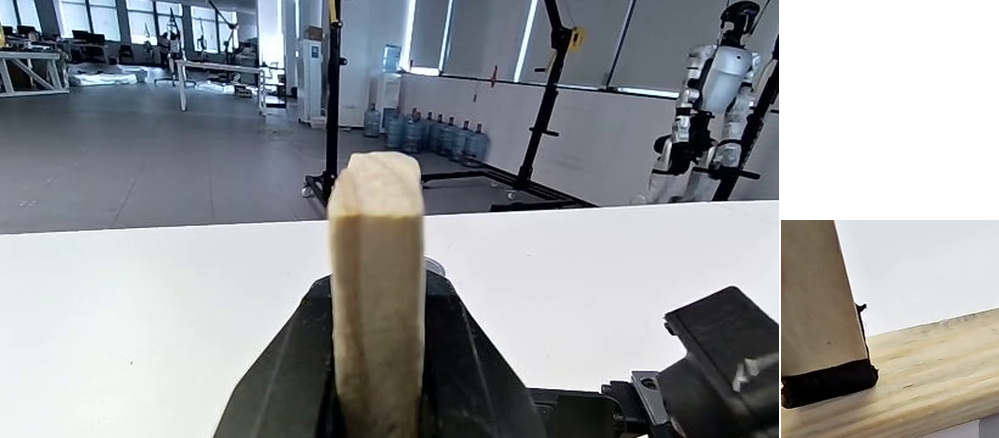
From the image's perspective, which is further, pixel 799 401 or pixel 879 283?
pixel 879 283

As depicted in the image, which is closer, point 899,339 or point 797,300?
point 797,300

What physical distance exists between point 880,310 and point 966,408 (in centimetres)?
6.9

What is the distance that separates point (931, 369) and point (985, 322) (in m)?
0.032

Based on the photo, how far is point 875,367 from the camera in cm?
10.9

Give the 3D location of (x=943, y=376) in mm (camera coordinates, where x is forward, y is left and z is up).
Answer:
(105, -19, -17)

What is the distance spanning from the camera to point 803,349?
8.8 cm

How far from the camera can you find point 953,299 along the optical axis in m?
0.153

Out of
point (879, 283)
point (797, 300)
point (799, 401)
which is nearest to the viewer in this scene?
point (797, 300)

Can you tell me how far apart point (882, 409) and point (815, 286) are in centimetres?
4.5

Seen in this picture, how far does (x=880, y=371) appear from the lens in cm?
10.8

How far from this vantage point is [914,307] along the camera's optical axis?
0.150m

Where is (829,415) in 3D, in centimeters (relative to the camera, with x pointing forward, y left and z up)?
(9.8, 1.9, -2.8)

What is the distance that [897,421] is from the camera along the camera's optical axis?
9.7 centimetres

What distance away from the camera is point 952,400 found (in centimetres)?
10.0

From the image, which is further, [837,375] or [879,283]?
[879,283]

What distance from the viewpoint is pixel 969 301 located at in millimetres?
150

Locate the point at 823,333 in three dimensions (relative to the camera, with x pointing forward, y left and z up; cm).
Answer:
(8.6, 1.8, -0.1)

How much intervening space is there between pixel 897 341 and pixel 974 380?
0.032 metres

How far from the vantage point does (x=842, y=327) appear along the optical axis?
87 millimetres

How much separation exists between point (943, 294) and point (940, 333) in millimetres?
44

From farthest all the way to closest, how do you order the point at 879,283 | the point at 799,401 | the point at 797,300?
1. the point at 879,283
2. the point at 799,401
3. the point at 797,300
